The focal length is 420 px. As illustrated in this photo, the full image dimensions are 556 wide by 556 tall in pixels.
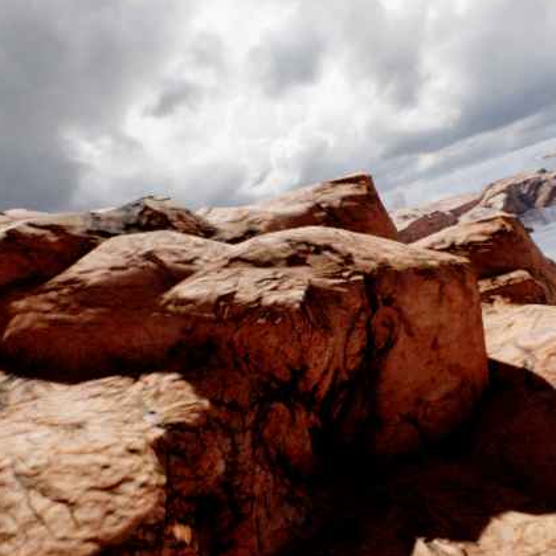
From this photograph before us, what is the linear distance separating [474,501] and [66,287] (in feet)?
59.8

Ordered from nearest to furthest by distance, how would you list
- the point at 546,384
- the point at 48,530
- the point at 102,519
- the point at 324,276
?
the point at 48,530, the point at 102,519, the point at 324,276, the point at 546,384

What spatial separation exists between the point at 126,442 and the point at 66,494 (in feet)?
7.03

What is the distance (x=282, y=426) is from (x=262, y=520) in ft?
11.4

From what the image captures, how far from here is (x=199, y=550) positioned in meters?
11.7

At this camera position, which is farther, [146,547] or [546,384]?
[546,384]

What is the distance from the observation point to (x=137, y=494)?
36.4ft

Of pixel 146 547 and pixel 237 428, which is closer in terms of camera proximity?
pixel 146 547

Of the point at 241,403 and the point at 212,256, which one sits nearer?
the point at 241,403

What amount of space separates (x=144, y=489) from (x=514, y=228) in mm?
43578

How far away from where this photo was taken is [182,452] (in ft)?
43.8

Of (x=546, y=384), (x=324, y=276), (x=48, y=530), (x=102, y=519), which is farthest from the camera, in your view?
(x=546, y=384)

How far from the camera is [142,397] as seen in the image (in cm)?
1497

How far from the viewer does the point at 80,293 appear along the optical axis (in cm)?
1876

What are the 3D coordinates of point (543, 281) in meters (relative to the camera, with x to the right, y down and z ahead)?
(25.33, 0.37, 38.34)

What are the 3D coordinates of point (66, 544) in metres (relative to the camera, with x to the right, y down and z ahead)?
(-4.46, 5.71, 9.35)

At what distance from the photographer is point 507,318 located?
27.7 m

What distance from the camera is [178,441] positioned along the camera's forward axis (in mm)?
13470

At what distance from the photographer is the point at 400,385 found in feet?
66.5

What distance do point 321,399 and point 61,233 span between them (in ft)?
48.4

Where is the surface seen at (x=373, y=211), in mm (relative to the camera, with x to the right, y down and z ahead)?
(6681, -4547, 28747)

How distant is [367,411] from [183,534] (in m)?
10.9

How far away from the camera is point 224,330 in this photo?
17013 mm
